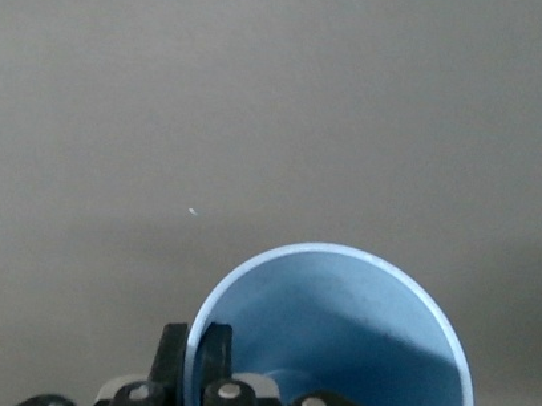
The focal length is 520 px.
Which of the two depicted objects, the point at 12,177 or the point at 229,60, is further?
the point at 12,177

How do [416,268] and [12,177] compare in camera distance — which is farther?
[12,177]

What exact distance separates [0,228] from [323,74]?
38.0 centimetres

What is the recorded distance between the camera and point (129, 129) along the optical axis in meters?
0.450

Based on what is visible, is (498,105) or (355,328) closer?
(355,328)

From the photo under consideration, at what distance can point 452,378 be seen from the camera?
6.14 inches

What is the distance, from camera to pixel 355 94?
379 millimetres

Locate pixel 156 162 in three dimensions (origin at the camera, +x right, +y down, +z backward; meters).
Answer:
(-0.102, -0.036, -0.447)

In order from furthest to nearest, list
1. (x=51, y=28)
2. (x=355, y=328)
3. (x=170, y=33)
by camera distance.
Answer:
1. (x=51, y=28)
2. (x=170, y=33)
3. (x=355, y=328)

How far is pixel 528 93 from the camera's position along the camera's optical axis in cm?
34.2

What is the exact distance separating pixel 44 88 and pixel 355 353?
1.333ft

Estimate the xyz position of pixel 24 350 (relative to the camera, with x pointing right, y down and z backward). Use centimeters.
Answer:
(-27.3, 16.4, -55.5)

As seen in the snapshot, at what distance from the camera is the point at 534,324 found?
1.216 ft

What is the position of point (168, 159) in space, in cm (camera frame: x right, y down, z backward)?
(-9.0, -3.8, -44.3)

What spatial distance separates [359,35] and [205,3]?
126mm

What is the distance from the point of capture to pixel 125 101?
0.445m

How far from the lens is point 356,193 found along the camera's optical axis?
1.291 feet

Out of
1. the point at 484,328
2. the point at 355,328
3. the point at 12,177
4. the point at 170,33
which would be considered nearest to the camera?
the point at 355,328

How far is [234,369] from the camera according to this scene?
20.7 centimetres

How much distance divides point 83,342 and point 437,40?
0.432m

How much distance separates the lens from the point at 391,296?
0.170 meters

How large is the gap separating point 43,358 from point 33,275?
9.6 centimetres

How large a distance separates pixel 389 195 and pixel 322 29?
13.2cm
